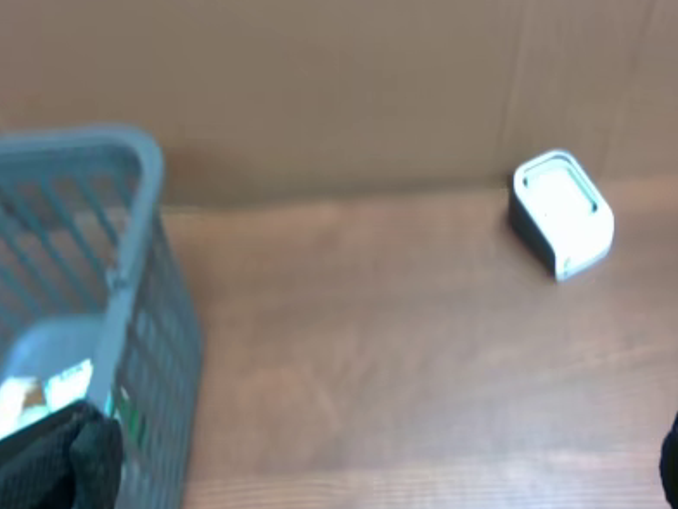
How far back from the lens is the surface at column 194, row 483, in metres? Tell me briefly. In camera coordinates, the surface at column 194, row 483 has a depth of 0.584 metres.
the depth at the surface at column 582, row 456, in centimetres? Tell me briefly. The camera is separated from the surface at column 582, row 456 by 55.0 centimetres.
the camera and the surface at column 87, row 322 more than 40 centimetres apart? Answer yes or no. Yes
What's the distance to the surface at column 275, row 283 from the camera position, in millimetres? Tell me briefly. The camera sees the surface at column 275, row 283 at a depth of 724 millimetres.
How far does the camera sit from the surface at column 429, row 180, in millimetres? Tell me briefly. From the viewpoint of this photo, the surface at column 429, row 180 is 785 millimetres away.
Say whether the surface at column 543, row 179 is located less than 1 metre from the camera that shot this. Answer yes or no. Yes
